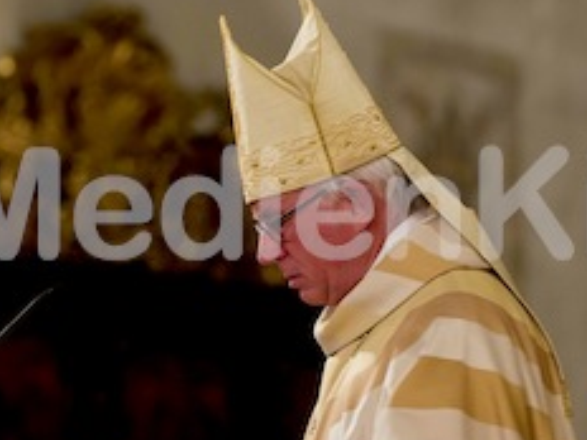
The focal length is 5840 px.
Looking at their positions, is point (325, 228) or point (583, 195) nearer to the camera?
point (325, 228)

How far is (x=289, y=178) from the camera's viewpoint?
827 centimetres

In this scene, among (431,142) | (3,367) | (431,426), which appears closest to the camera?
(431,426)

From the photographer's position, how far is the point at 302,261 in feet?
27.6

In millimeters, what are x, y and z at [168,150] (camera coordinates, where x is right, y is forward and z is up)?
(-493, 23016, 274)

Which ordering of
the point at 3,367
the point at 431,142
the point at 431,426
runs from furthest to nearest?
1. the point at 431,142
2. the point at 3,367
3. the point at 431,426

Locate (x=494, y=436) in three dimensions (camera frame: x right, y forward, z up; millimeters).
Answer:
(258, 7496, -277)

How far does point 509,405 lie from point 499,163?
19.3 meters

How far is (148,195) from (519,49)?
4.43m

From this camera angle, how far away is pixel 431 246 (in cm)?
822

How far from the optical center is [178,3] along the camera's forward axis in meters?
23.6

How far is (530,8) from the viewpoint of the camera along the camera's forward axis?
27.2 meters

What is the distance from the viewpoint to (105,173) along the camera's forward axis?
2258 centimetres

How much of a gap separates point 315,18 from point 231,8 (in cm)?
1577

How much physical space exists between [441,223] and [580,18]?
1944 centimetres

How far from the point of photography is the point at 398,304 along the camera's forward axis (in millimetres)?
8062

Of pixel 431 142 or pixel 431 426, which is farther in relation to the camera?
pixel 431 142

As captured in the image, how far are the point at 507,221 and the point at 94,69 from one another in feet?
17.7

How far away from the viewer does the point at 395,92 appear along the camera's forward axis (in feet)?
84.7

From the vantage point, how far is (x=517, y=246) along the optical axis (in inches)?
1063

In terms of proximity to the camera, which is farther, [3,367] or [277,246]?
[3,367]

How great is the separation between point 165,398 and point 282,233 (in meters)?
15.1

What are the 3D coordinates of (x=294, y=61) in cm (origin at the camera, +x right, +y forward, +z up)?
(0, 841, 23)
